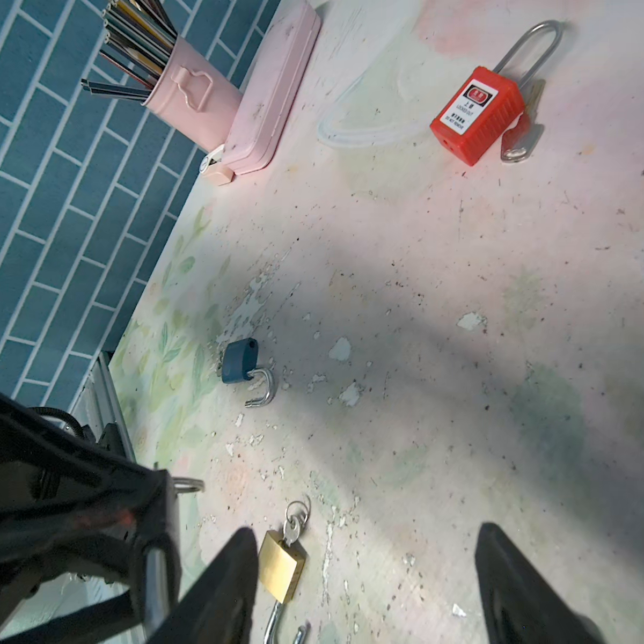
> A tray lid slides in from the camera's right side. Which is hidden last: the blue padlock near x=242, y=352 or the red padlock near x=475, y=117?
the blue padlock
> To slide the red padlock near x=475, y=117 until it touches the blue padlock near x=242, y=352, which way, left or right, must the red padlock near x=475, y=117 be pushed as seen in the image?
left
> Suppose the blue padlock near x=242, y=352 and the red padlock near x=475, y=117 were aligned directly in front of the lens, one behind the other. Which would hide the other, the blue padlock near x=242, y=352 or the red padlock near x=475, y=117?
the red padlock
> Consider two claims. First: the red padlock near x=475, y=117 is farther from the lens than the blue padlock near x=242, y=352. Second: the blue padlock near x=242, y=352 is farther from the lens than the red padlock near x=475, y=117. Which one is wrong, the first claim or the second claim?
the first claim
